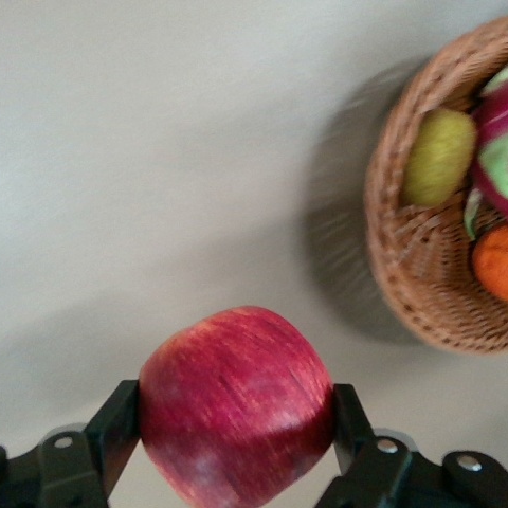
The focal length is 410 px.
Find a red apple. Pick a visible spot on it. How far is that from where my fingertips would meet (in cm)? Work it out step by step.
Where the fingertips would meet: at (236, 413), depth ≈ 16.4 cm
Red apple: at (236, 418), depth ≈ 12.4 cm
Forward = object depth - fingertip depth = 12.4 - 16.4 = -4.0 cm
Right of the fingertips ≈ 0.2 cm
Down from the fingertips ≈ -1.4 cm
Distance = √(forward² + right² + down²) = √((-4.0)² + 0.2² + (-1.4)²) = 4.2 cm
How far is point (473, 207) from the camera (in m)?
0.309
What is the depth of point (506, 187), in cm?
25.9
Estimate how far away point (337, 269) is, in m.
0.340
